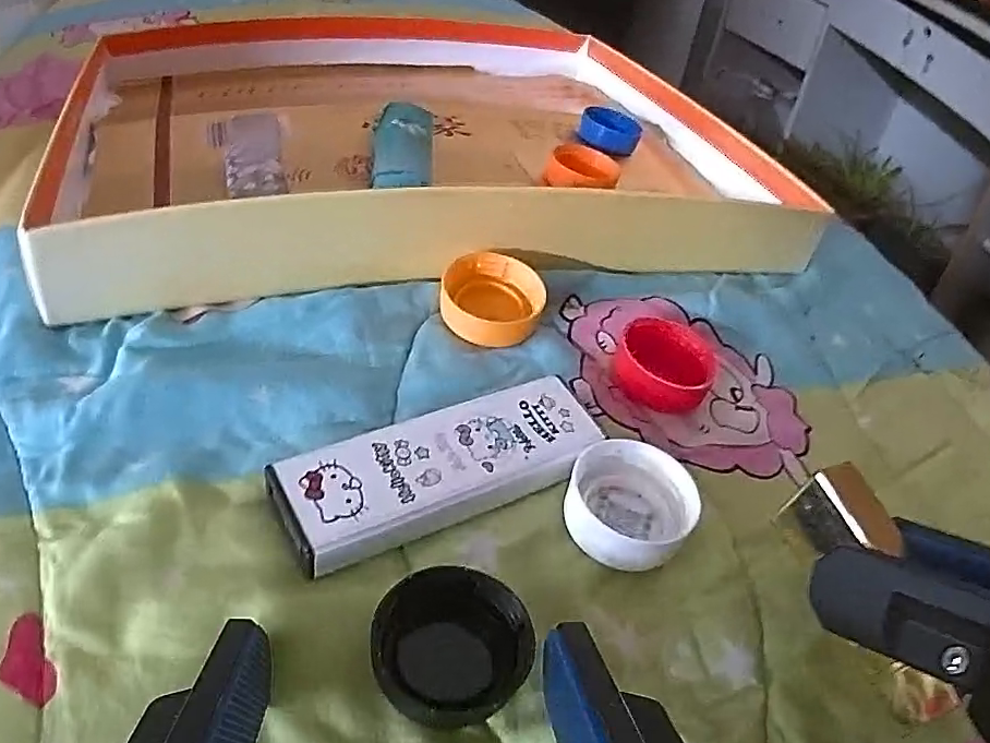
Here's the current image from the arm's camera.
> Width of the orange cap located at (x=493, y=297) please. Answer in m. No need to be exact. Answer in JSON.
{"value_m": 0.03}
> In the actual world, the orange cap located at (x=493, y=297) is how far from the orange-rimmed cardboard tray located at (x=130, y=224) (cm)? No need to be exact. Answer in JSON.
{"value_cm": 11}
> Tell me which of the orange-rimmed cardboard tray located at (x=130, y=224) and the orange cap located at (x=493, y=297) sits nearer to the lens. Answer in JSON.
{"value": "orange-rimmed cardboard tray"}
